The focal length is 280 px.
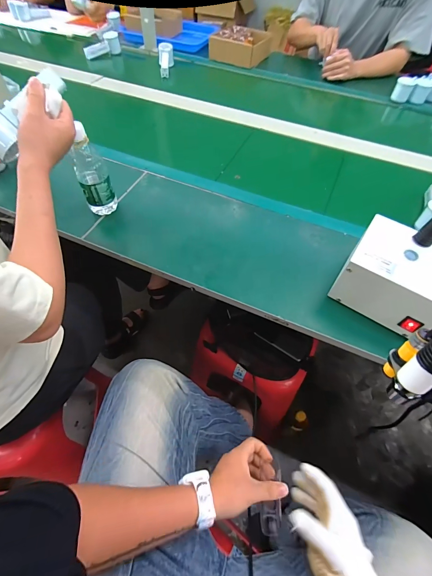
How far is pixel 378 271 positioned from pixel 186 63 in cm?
119.2

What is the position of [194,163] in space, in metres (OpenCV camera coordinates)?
(-0.119, -0.682, 1.551)

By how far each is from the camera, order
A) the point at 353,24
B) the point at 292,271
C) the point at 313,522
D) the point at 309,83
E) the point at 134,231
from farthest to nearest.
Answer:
the point at 353,24
the point at 309,83
the point at 134,231
the point at 292,271
the point at 313,522

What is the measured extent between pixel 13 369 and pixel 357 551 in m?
0.589

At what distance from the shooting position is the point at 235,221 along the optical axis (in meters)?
0.622

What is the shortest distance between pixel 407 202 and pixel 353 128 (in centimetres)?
76.7

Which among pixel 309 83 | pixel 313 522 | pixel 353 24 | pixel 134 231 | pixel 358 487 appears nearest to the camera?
pixel 313 522

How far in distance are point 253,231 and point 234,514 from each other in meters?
0.493

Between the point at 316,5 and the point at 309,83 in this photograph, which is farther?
the point at 316,5

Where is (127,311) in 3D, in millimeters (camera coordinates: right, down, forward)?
(-390, 104, 1241)

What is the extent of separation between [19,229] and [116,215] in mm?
248

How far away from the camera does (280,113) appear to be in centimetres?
147.6

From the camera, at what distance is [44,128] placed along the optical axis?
407 mm

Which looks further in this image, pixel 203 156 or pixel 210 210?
pixel 203 156

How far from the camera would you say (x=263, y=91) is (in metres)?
1.435

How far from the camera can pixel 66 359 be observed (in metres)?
0.579

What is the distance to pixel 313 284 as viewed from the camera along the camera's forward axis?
1.748 ft

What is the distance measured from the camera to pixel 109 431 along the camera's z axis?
19.53 inches

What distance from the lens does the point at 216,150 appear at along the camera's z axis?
58.26 inches

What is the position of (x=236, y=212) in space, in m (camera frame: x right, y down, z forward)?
(0.046, -0.169, 0.634)

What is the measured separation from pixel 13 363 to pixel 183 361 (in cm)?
85.0

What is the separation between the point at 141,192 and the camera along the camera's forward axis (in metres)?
0.665

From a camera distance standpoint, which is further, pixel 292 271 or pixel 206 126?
pixel 206 126
